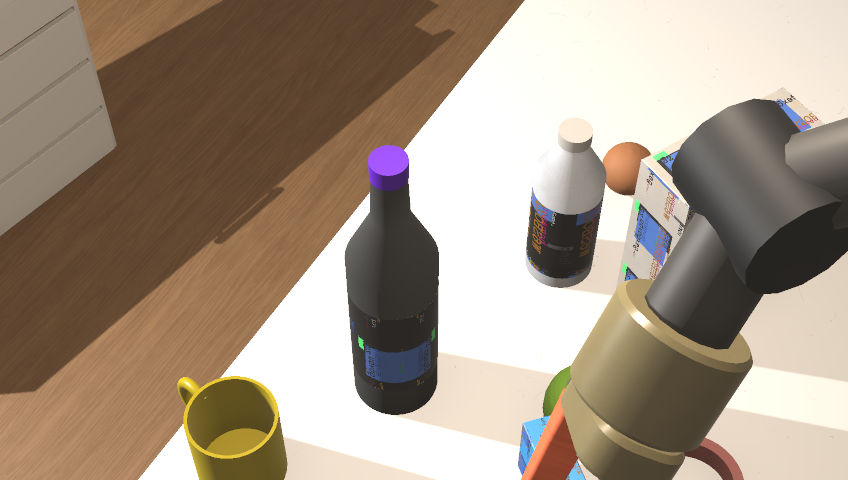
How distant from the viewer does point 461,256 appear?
1275 millimetres

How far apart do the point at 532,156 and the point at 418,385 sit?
329 mm

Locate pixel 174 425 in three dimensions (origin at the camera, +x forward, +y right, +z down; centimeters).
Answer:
(215.0, -41.4, 30.8)

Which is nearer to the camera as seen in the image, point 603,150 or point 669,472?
point 669,472

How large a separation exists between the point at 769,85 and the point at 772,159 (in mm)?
895

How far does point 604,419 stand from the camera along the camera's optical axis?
1.989 feet

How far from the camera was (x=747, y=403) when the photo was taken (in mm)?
1172

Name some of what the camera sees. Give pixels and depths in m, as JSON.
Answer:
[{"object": "mug", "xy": [233, 429], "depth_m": 1.150}]

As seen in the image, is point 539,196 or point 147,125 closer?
point 539,196

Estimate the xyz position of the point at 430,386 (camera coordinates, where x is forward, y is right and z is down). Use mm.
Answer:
(1158, 6, 131)

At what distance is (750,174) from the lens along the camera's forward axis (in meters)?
0.565

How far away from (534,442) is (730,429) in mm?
205

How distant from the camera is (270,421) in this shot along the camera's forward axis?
3.678 feet

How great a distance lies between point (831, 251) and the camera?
0.583m

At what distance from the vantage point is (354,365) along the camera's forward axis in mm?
1147

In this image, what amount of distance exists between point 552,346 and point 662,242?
165 mm

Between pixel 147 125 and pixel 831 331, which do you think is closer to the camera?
pixel 831 331

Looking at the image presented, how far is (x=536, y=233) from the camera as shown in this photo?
1.208 metres
